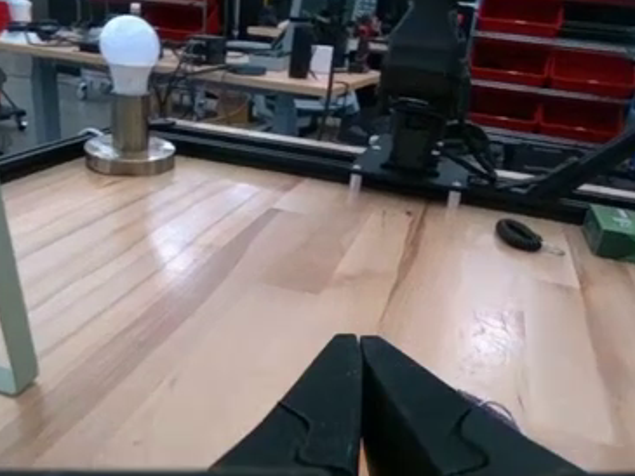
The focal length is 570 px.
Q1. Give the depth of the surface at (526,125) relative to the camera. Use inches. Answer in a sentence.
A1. Looking through the camera, the surface at (526,125) is about 154.3 inches away.

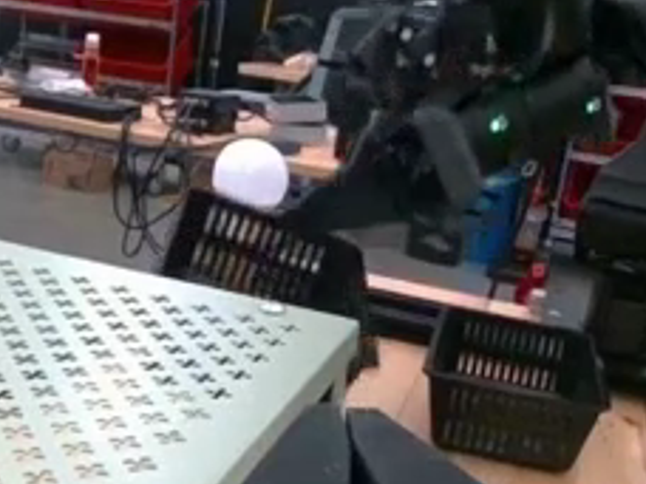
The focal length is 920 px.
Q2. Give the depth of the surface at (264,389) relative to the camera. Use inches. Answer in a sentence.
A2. Looking through the camera, the surface at (264,389) is about 10.2 inches away.

